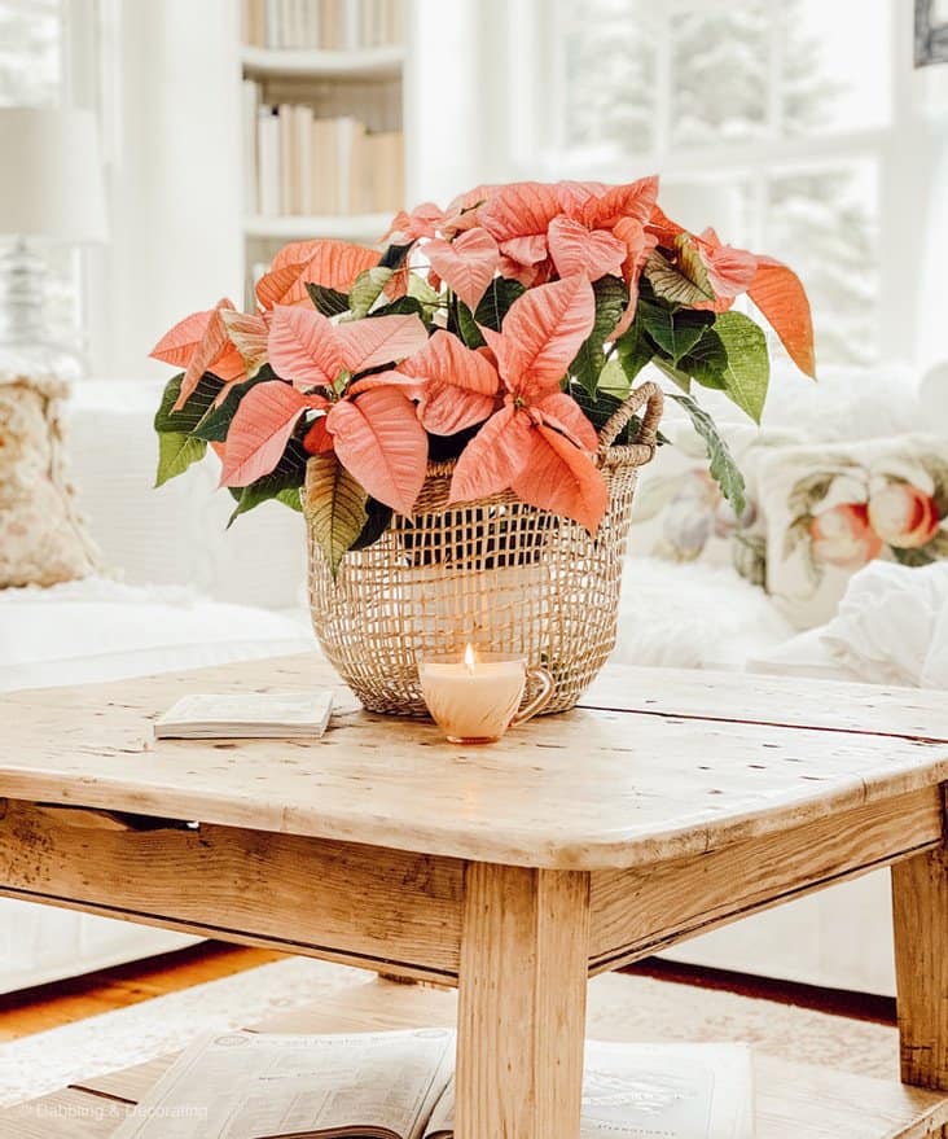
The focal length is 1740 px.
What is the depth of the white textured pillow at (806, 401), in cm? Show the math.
Edges: (697, 398), (947, 400)
Actual size ≈ 41.5 cm
Size in the image = sqrt((947 - 697)^2 + (400 - 398)^2) = 250 px
Depth = focal length * actual size / size in the image = 1740 * 41.5 / 250 = 288.8 cm
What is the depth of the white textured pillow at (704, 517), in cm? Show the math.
Edges: (727, 424), (695, 562)
Actual size ≈ 23.1 cm
Size in the image = sqrt((727 - 695)^2 + (562 - 424)^2) = 142 px
Depth = focal length * actual size / size in the image = 1740 * 23.1 / 142 = 283.1 cm
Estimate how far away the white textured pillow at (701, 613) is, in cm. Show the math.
Edges: (619, 615), (791, 631)
Actual size ≈ 25.3 cm
Size in the image = sqrt((791 - 619)^2 + (631 - 615)^2) = 173 px
Depth = focal length * actual size / size in the image = 1740 * 25.3 / 173 = 254.5 cm
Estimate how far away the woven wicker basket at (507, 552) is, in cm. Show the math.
Edges: (307, 593), (656, 451)
Actual size ≈ 29.5 cm
Size in the image = sqrt((656 - 307)^2 + (593 - 451)^2) = 377 px
Depth = focal length * actual size / size in the image = 1740 * 29.5 / 377 = 136.2 cm
